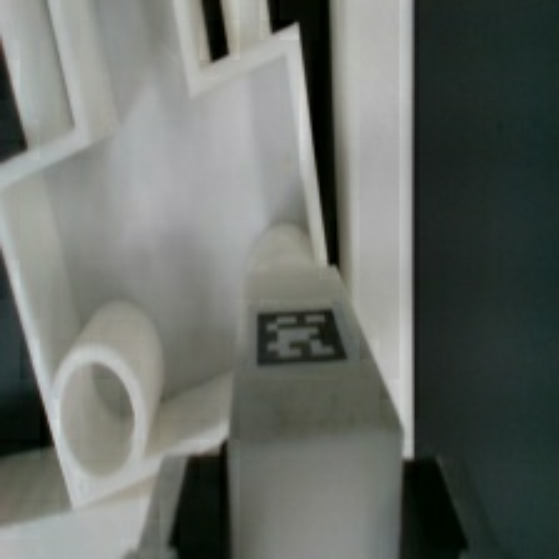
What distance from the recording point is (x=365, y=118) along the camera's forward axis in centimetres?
12.6

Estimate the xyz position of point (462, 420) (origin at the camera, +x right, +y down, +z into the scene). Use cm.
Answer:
(8.1, 3.7, 17.8)

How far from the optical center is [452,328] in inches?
6.69

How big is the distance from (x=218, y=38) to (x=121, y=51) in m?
0.035

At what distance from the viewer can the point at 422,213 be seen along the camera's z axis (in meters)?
0.161

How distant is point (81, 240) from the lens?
154 millimetres

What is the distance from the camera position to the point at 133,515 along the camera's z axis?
14.7 cm

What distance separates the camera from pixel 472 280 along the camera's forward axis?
0.167m

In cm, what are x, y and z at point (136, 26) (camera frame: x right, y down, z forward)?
(-5.3, -5.0, 14.2)

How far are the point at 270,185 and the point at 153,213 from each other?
4.6 cm

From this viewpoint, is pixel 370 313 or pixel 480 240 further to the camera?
pixel 480 240

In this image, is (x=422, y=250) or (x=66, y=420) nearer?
(x=66, y=420)

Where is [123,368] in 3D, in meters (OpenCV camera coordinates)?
(-0.056, 0.018, 0.139)

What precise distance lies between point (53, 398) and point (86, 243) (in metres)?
0.035

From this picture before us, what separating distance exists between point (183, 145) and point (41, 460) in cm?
9.4

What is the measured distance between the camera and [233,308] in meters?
0.163

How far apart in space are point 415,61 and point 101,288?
5.20 inches

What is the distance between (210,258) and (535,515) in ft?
0.550

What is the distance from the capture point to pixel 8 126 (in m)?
0.148

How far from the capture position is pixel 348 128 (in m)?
0.127
